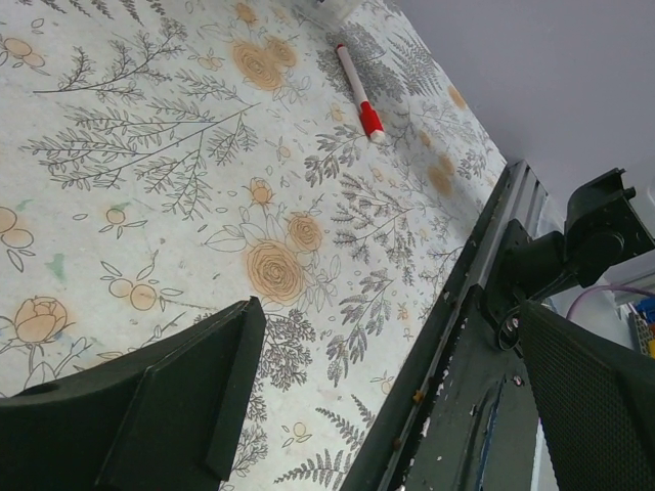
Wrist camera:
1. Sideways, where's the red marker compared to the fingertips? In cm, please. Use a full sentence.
Lining my fingers up with the red marker takes a sideways move of 2.2 cm left.
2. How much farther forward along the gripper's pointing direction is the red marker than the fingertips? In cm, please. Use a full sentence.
Along the tool axis, the red marker sits beyond the tool tip by 27.5 cm.
